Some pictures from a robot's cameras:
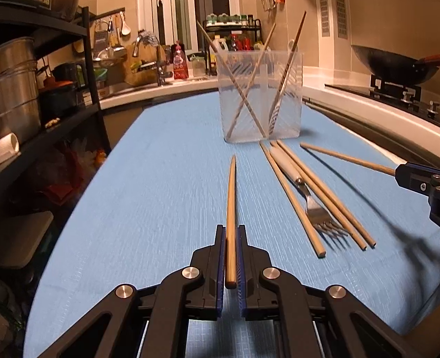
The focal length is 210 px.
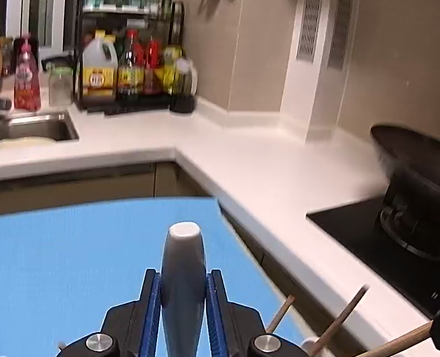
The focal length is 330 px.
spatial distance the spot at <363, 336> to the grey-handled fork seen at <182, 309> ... 376 mm
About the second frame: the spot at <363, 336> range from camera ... 384 mm
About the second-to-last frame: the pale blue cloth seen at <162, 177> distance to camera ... 278 mm
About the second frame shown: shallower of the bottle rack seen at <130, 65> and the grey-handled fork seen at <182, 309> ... the grey-handled fork
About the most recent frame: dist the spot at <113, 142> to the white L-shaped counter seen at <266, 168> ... 390 mm
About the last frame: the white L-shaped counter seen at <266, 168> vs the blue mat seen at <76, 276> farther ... the white L-shaped counter
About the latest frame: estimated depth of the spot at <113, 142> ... 826 mm
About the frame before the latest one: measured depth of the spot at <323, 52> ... 984 mm
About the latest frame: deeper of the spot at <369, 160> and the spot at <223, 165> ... the spot at <369, 160>
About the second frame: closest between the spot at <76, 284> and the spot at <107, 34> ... the spot at <76, 284>
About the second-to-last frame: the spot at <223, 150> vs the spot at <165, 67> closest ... the spot at <223, 150>
